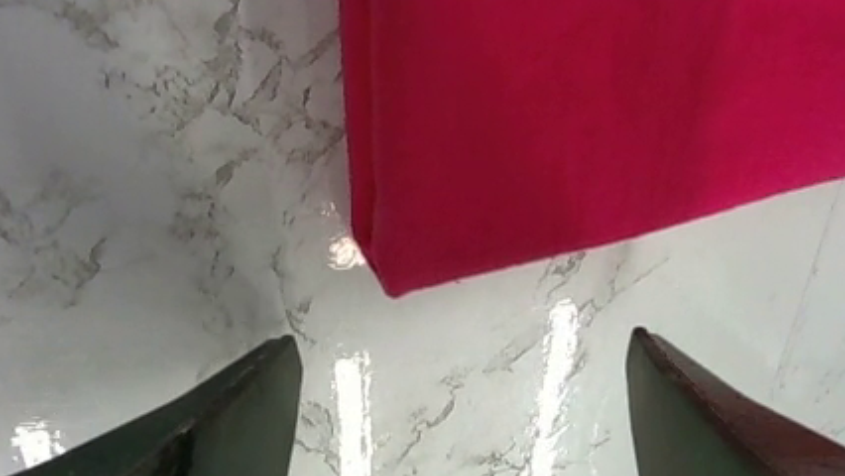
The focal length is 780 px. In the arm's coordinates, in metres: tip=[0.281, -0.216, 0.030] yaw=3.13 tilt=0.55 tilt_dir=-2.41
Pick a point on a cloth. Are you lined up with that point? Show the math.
Cloth: pixel (643, 6)
Spot straight below the gripper: (418, 302)
Offset right in the picture ≈ 0.033 m
Offset up in the picture ≈ 0.062 m
Picture right, in the arm's axes = (cos(yaw), sin(yaw)) = (cos(3.13), sin(3.13)) = (-1.000, 0.012)
Picture up, in the arm's axes = (-sin(yaw), cos(yaw)) = (-0.012, -1.000)
Move = offset right * picture right + offset up * picture up = 0.033 * (-1.000, 0.012) + 0.062 * (-0.012, -1.000) = (-0.034, -0.062) m
Goal = tip + move = (0.281, -0.216) + (-0.034, -0.062) = (0.247, -0.278) m
Distance to move = sqrt((-0.034)^2 + (-0.062)^2) = 0.071 m
Lined up (within 0.02 m)? 0.071 >= 0.02, so no
